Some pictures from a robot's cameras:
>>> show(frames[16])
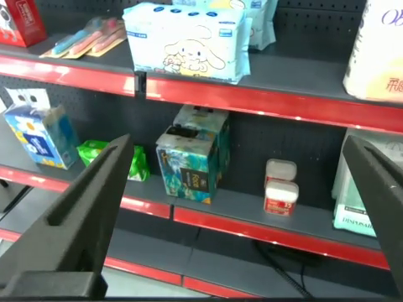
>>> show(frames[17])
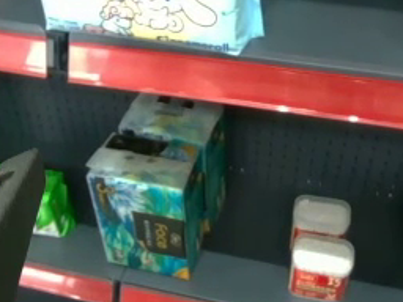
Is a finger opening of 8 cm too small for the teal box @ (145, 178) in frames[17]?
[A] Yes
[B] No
A
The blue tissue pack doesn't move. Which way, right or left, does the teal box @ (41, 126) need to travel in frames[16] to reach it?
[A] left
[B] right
B
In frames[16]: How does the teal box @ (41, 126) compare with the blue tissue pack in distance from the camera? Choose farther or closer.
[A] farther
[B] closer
A
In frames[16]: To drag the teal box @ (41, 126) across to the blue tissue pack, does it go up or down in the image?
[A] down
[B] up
B
